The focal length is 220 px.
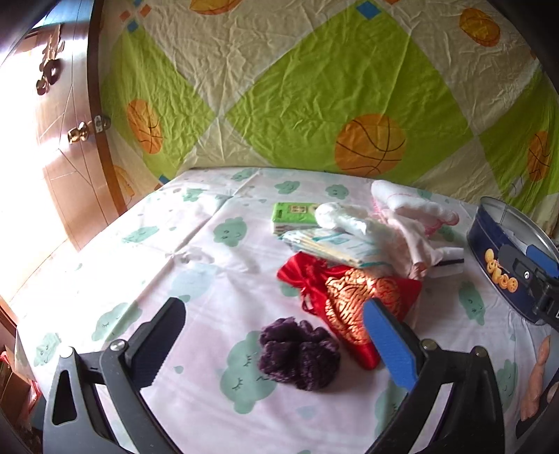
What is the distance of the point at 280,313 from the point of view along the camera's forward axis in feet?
0.60

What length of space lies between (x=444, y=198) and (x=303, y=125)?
358mm

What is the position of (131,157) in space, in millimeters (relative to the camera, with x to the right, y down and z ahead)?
(-463, -267, 550)

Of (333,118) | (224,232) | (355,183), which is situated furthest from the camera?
(355,183)

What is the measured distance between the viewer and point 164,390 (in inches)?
4.71

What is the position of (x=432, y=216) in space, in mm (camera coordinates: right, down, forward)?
(196, -27, 210)

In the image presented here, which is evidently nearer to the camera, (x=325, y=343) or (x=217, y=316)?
(x=325, y=343)

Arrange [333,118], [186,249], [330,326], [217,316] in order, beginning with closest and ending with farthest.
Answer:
[330,326]
[217,316]
[186,249]
[333,118]

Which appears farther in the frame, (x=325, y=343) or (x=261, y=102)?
(x=261, y=102)

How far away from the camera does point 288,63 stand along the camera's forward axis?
296 mm

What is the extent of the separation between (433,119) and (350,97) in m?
0.17

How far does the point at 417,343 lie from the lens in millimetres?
63

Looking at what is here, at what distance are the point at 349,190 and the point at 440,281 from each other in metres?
0.25

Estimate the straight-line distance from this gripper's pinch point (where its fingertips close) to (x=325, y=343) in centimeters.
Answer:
5.3

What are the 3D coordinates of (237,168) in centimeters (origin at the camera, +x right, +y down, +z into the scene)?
(-8.6, -17.1, 49.4)

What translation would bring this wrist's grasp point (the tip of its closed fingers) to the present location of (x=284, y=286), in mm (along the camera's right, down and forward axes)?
(11, 13, 80)

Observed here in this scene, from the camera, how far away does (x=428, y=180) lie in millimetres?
380

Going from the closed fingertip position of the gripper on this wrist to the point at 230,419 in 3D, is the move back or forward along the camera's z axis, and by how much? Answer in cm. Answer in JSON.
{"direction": "back", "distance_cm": 2.3}

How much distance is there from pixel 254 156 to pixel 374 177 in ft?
0.89

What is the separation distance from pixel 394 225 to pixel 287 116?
1.001 ft

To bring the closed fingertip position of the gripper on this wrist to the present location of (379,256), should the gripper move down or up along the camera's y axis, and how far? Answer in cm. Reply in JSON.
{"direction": "up", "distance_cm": 2.0}

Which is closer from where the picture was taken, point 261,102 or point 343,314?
point 343,314

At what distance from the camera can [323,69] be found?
289 mm

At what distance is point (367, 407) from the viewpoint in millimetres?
108

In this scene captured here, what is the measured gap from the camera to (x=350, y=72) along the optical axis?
0.28 metres

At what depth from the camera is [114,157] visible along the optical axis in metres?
0.56

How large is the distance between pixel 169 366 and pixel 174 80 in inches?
21.07
